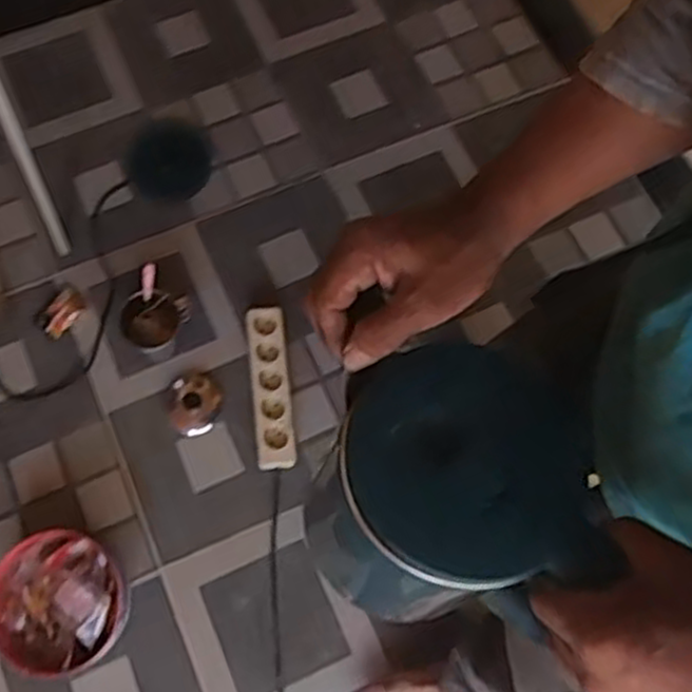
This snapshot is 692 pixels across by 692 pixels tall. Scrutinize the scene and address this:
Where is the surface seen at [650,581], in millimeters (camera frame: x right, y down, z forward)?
(143, 110, 411)

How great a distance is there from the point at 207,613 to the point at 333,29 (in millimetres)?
983

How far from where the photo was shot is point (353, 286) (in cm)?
44.3

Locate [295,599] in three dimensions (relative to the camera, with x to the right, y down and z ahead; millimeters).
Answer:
(-75, 350, 1139)

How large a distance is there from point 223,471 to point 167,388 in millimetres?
150

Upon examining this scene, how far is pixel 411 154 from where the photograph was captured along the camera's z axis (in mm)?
1331

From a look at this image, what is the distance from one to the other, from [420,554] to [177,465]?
2.624ft

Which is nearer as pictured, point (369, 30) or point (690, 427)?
point (690, 427)

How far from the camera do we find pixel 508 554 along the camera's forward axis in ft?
1.394

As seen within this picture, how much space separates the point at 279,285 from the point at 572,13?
706mm

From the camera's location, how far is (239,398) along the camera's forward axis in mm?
1200

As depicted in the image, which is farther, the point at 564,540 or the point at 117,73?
the point at 117,73

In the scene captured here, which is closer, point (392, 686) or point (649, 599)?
point (649, 599)

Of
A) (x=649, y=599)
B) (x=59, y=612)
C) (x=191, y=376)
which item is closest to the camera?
(x=649, y=599)

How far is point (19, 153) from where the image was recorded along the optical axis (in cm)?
121.7

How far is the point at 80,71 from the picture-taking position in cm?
125.9

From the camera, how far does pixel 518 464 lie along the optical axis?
0.444 metres

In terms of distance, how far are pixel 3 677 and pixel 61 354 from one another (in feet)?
1.445

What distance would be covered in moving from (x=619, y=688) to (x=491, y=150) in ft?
3.609

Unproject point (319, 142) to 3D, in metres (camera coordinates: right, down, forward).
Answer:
(-0.047, -0.346, 1.307)

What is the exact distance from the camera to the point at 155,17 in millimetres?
1304

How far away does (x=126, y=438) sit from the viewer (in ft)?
3.808

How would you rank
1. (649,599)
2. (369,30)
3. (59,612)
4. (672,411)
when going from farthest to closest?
(369,30)
(59,612)
(672,411)
(649,599)
